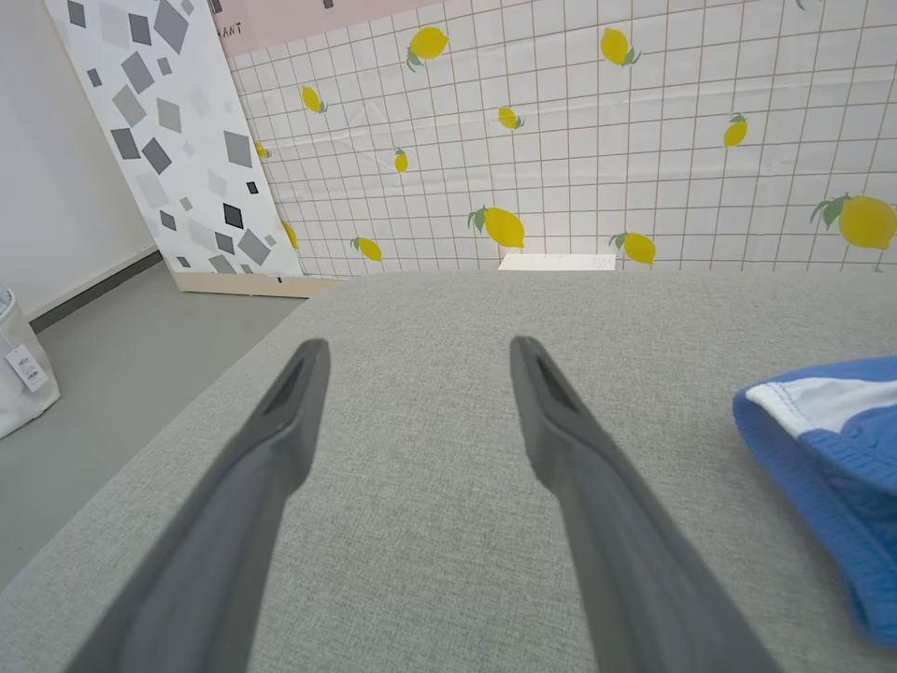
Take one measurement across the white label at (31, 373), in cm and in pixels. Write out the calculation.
Real span ~ 10.9 cm
Opposite edges: (13, 349), (41, 387)
Span in pixels = sqrt((41 - 13)**2 + (387 - 349)**2) = 47 px
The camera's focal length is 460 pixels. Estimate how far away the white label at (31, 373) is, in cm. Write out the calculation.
Depth = focal length * real span / span in pixels = 460 * 10.9 / 47 = 106.7 cm
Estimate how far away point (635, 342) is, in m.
0.314
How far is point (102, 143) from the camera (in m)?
1.669
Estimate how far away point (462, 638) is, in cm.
18.9
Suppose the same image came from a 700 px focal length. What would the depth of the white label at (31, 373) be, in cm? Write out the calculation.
Depth = focal length * real span / span in pixels = 700 * 10.9 / 47 = 162.3 cm
